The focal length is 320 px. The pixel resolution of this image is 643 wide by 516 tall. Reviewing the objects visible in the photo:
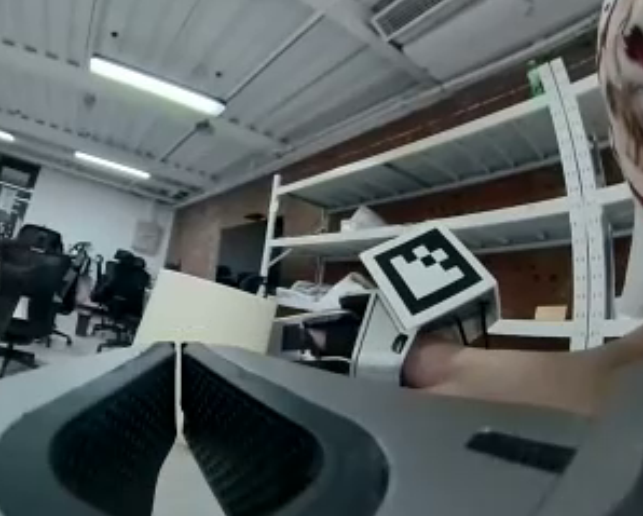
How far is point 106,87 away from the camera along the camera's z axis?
8.480ft

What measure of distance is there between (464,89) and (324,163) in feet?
5.090

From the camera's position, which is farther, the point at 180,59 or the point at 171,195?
the point at 171,195

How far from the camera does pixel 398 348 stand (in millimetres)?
211

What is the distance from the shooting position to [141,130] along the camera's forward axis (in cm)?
377.6

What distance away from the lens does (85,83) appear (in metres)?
2.446

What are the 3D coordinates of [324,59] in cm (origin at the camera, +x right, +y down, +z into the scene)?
(13.5, -164.4, 254.8)

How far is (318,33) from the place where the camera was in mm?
2237

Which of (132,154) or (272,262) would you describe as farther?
(132,154)

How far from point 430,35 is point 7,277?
3205 mm

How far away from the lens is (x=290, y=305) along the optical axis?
2.308 m

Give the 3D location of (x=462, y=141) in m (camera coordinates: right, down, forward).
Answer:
(0.755, -0.555, 1.705)

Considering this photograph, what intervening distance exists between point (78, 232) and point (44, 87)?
7.437 feet

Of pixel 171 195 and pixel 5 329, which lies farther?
pixel 171 195

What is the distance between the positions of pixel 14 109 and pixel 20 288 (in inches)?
141.84

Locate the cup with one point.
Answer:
(210, 309)

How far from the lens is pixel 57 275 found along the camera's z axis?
1787 millimetres

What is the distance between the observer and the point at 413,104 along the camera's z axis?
2562 millimetres
